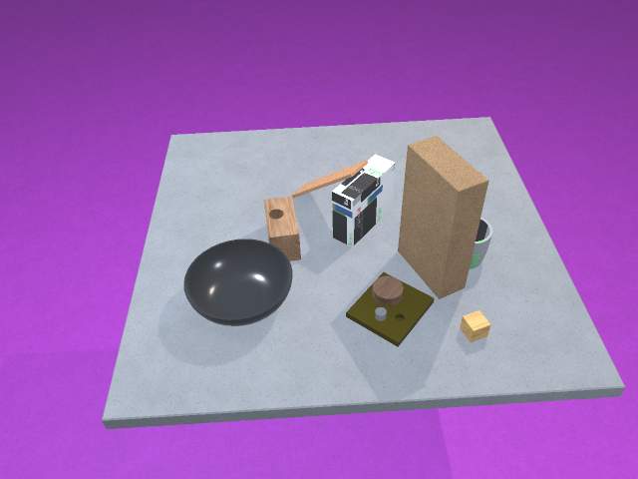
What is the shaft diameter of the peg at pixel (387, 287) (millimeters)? 51
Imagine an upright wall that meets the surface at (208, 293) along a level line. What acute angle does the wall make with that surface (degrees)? 56
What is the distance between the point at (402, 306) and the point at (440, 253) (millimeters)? 111
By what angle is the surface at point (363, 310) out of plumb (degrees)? 90
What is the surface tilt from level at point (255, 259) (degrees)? 49
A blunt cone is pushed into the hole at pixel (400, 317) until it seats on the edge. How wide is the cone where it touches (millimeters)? 16
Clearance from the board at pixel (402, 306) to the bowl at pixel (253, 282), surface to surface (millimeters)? 101
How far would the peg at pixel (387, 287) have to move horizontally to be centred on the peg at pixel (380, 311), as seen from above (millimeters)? 51
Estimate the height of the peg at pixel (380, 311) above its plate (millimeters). 14
